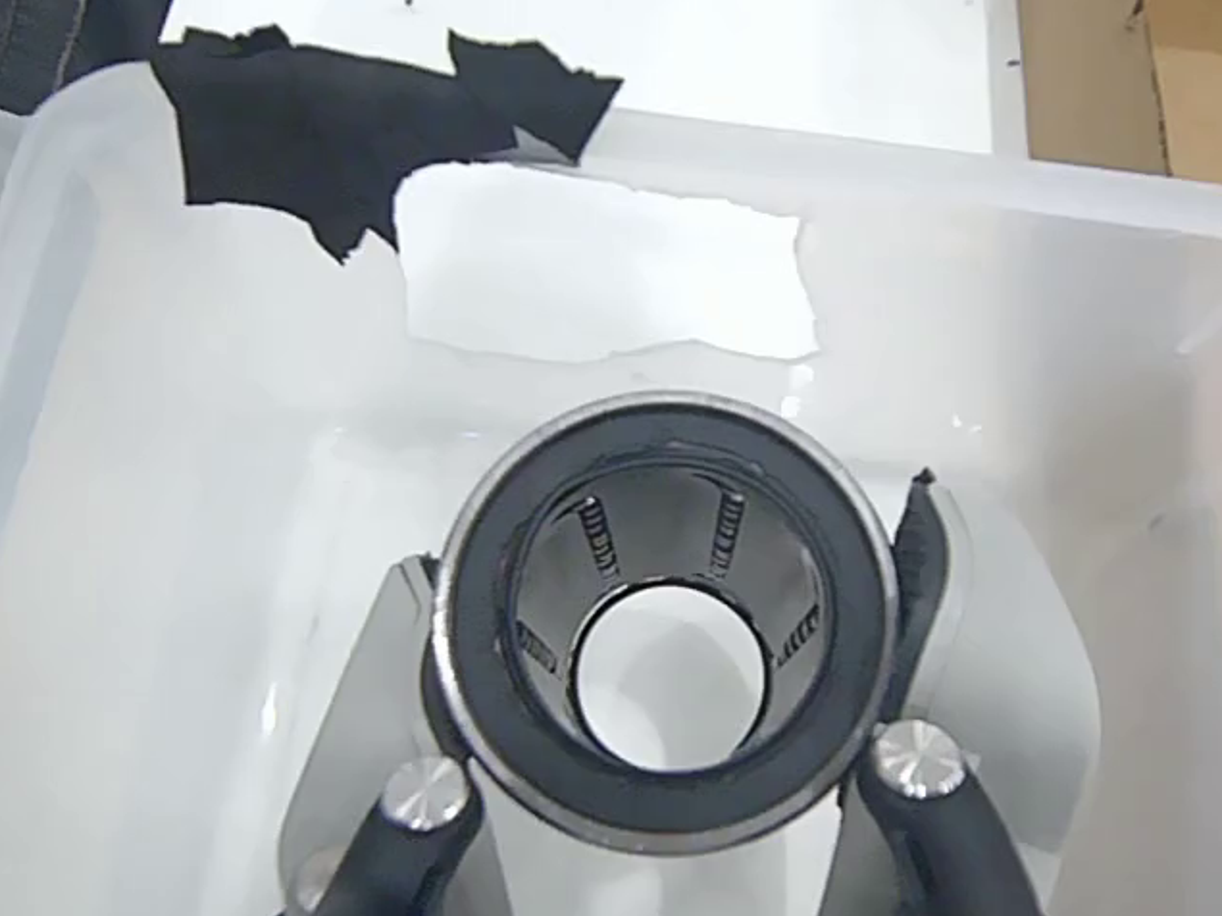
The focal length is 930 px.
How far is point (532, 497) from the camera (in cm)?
10.8
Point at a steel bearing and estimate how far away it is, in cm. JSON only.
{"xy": [659, 801], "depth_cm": 9.7}
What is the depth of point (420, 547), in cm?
21.7
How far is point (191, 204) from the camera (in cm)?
15.2
